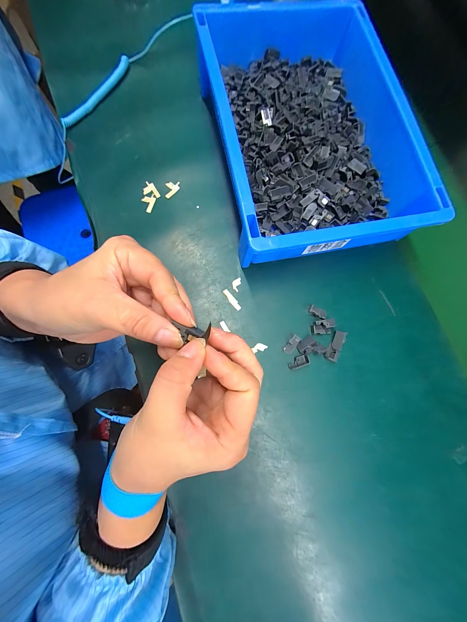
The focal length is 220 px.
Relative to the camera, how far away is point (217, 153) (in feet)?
1.00

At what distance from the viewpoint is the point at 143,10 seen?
384 millimetres

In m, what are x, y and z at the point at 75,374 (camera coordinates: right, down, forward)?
(-0.201, 0.082, 0.271)

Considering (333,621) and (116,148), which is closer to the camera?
(333,621)

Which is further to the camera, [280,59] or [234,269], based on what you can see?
[280,59]

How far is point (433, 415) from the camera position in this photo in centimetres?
23.7

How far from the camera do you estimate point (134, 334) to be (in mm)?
128

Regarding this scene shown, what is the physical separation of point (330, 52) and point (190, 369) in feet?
1.47

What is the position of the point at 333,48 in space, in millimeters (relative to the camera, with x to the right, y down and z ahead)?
(132, -344, 308)

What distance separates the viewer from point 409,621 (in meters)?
0.20

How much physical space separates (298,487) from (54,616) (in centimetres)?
20.5

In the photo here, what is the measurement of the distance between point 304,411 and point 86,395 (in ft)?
0.86

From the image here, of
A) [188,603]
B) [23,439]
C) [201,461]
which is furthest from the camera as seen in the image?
[188,603]

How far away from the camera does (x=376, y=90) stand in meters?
0.29

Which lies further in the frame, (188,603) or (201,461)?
(188,603)

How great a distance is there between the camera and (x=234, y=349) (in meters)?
0.14

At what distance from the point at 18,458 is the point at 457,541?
406 millimetres

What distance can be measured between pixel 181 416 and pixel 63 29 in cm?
60.4

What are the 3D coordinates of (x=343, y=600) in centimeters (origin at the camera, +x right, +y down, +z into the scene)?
(10.4, 27.5, 20.0)

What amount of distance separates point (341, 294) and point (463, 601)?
0.31 m

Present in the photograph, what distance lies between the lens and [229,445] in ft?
0.39

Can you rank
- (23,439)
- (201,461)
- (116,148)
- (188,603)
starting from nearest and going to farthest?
(201,461) → (23,439) → (188,603) → (116,148)

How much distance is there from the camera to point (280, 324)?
0.26 metres
